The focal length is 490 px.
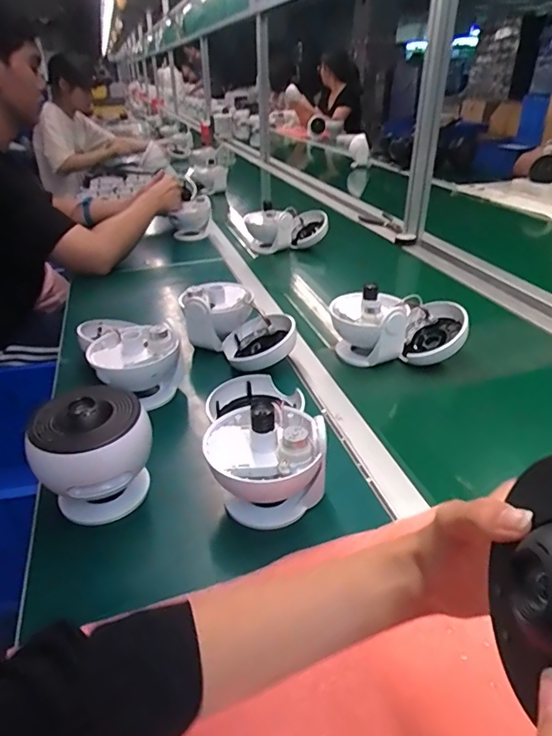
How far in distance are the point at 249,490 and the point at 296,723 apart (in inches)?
7.09

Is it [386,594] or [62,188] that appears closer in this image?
[386,594]

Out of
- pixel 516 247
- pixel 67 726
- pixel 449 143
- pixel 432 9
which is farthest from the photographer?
pixel 449 143

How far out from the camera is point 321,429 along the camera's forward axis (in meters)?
0.47

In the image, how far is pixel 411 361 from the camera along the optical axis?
724 millimetres

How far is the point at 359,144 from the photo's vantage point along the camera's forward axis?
6.981 feet

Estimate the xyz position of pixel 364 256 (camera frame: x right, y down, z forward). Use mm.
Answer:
(221, -281, 1226)

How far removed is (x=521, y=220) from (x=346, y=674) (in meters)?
1.77

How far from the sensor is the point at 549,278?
177.9cm

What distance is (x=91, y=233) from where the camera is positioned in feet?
3.50

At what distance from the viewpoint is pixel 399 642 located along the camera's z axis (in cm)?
37.0

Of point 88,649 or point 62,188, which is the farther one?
point 62,188

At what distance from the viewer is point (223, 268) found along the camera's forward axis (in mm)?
1105

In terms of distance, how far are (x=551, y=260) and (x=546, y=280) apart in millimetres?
73

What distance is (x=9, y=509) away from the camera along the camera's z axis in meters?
0.80

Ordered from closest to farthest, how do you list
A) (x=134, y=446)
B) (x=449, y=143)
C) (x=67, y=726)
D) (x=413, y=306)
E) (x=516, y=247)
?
(x=67, y=726) < (x=134, y=446) < (x=413, y=306) < (x=516, y=247) < (x=449, y=143)

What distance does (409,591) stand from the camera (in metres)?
0.28

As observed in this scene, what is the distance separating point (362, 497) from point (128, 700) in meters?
0.33

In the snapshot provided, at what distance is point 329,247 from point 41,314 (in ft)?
2.37

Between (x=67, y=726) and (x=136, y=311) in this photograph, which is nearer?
(x=67, y=726)

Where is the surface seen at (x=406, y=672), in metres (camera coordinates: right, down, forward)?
(0.095, 0.221, 0.354)

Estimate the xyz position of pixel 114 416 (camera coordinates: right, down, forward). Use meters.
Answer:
(-0.156, 0.047, 0.470)

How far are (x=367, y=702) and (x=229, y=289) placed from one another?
0.60m
